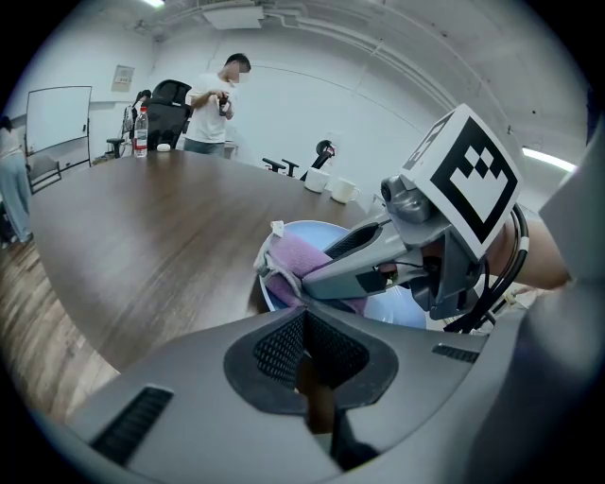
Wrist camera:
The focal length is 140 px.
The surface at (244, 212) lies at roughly 28.9 centimetres from the camera.
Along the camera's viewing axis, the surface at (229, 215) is 26.1 centimetres out.
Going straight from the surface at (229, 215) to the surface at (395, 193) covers 27.3 centimetres.
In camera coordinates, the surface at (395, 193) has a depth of 10.7 centimetres.
